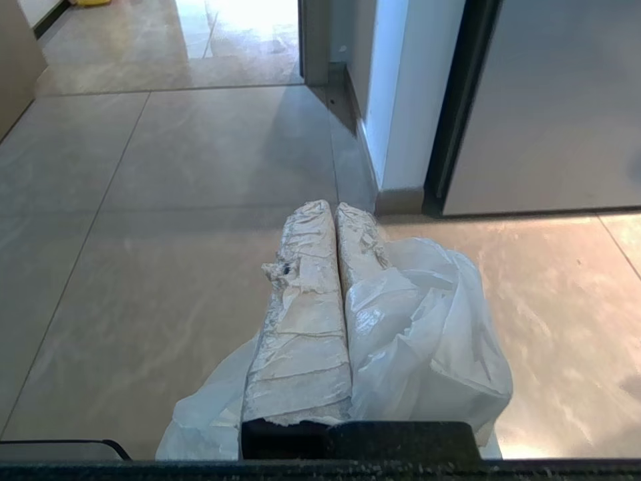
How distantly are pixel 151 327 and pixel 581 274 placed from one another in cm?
92.2

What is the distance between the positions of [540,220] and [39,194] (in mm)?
1303

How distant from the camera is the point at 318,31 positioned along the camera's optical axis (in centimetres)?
140.6

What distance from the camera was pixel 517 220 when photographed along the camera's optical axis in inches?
42.49

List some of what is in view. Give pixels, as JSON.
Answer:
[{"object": "trash bag", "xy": [427, 334]}]

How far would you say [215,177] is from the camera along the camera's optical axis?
1.182m

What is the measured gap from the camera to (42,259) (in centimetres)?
97.0

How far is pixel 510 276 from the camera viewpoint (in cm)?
95.9

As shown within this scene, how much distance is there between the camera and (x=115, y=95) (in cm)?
148.6

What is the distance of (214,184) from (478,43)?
28.16 inches

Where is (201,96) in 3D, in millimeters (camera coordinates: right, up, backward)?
(-419, 503, -1485)

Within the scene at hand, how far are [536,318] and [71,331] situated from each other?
0.937m

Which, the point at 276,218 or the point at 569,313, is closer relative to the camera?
the point at 569,313

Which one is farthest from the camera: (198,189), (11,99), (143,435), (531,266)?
(11,99)

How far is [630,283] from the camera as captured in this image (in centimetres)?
95.4

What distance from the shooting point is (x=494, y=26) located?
73.9cm

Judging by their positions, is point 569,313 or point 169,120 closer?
point 569,313

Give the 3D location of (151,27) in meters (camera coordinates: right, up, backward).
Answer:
(-0.774, 0.974, -1.919)
